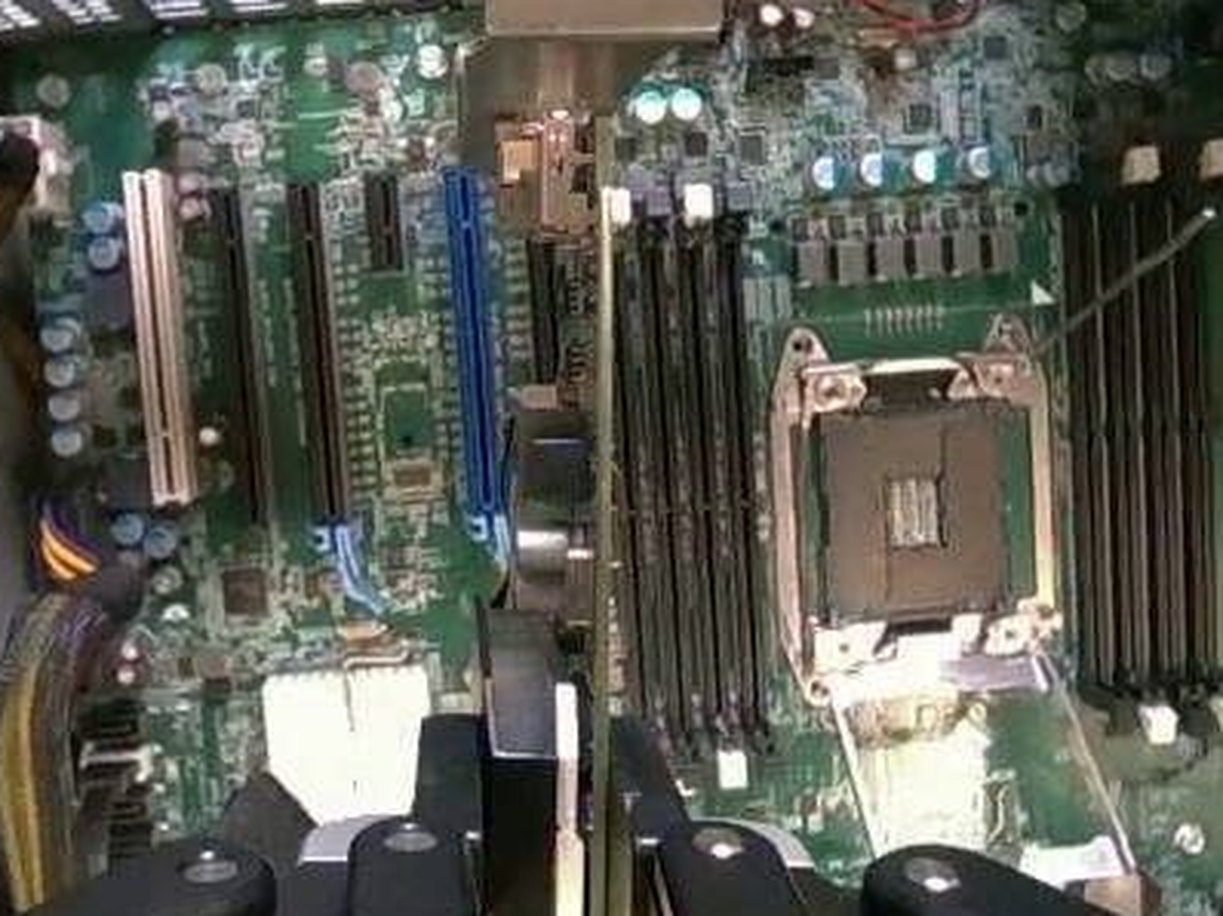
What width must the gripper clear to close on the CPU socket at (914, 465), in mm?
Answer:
76 mm or so.
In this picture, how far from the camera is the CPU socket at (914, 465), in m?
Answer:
I'd say 0.324 m.
